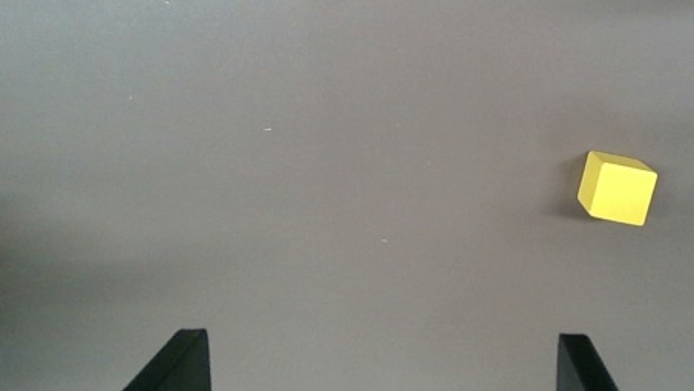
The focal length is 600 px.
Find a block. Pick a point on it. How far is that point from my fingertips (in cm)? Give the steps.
Where the fingertips would meet: at (389, 348), depth ≈ 16.4 cm
Block: at (616, 187), depth ≈ 51.1 cm
Forward = object depth - fingertip depth = 51.1 - 16.4 = 34.7 cm
Right of the fingertips ≈ 17.3 cm
Down from the fingertips ≈ -1.2 cm
Distance = sqrt(forward^2 + right^2 + down^2) = sqrt(34.7^2 + 17.3^2 + (-1.2)^2) = 38.8 cm
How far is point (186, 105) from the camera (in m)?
0.55
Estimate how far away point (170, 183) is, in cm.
57.0
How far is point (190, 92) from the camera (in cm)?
55.1
